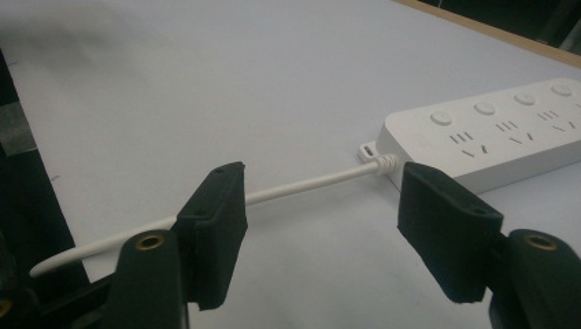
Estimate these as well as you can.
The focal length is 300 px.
The depth of the spot at (513, 81) is 31 cm.
Out of the spot at (92, 18) and the spot at (507, 289), closest to the camera is the spot at (507, 289).
The z-distance from the camera to the spot at (129, 247) is 6 cm.
The camera sees the spot at (365, 287) at a depth of 16 cm.
From the viewpoint of this photo, the spot at (345, 115) is 27 cm away.
